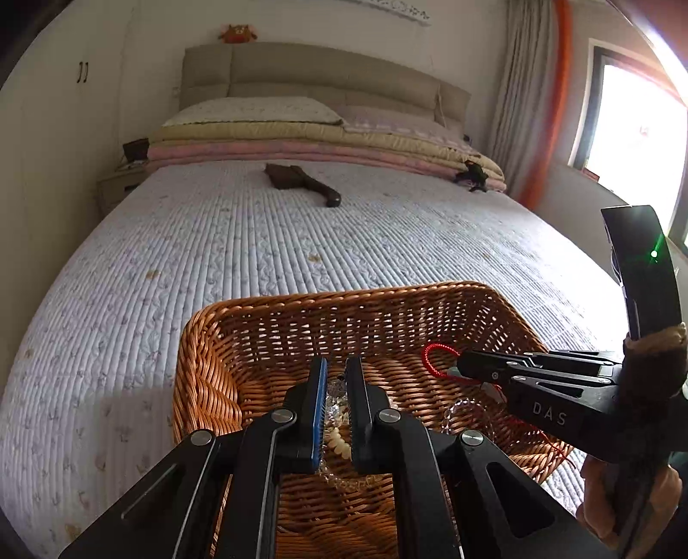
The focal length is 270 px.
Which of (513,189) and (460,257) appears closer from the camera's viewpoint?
(460,257)

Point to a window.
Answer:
(637, 129)

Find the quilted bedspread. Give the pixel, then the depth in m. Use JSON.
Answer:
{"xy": [258, 258], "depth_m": 0.343}

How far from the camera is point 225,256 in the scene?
33.5cm

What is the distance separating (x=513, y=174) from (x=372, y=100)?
1.219 metres

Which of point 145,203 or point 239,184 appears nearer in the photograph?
point 145,203

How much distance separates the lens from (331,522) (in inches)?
4.68

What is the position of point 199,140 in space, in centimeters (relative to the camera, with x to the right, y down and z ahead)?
(-49.8, -55.0, 73.8)

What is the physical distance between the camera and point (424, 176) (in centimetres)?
103.2

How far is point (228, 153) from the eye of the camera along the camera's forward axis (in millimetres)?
790

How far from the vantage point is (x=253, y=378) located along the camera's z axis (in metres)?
0.194

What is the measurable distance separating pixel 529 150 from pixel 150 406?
2.316 meters

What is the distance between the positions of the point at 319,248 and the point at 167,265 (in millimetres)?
220

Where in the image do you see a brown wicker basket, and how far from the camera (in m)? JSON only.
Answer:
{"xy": [344, 297], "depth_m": 0.206}

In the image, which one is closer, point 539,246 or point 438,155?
point 539,246

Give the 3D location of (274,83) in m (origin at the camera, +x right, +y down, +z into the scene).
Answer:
(-0.349, -1.145, 1.074)

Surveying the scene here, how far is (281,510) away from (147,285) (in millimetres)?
286

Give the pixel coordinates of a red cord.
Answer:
[430, 357]

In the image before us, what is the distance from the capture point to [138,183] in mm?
1027

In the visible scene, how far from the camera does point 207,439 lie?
6.2cm

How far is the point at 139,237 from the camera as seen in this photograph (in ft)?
1.133
